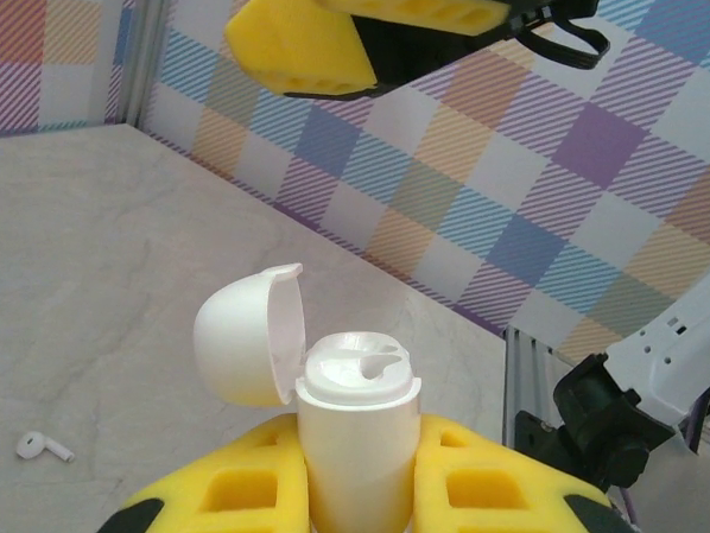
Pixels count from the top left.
How far into the scene is the spot at (x=555, y=292), counting from the camera? Use a full sentence.
The image puts the spot at (x=555, y=292) at a depth of 71.6 centimeters.

Who is nearer to the camera, the white case at pixel (x=355, y=424) or the spot at (x=271, y=38)? Use a full sentence.
Of the white case at pixel (x=355, y=424) and the spot at (x=271, y=38), the one in front from the camera's view is the white case at pixel (x=355, y=424).

Between the spot at (x=172, y=271) and the spot at (x=179, y=393), which is at greater depth? Use a full sentence.
Looking at the spot at (x=172, y=271) and the spot at (x=179, y=393), the one further back is the spot at (x=172, y=271).

In this picture, how far from the camera is the spot at (x=551, y=327)? Use a full sentence.
From the viewpoint of this photo, the spot at (x=551, y=327) is 73.6 centimeters away.

How much farther than the spot at (x=135, y=417) is the spot at (x=492, y=337) from the camera? Use a full sentence.
In this image, the spot at (x=492, y=337) is behind the spot at (x=135, y=417) by roughly 34.6 centimeters.

What's the length of the vector from the white case at pixel (x=355, y=424) to the spot at (x=551, y=327)? Use a full sentence.
The vector from the white case at pixel (x=355, y=424) to the spot at (x=551, y=327) has a length of 74.3 centimeters.

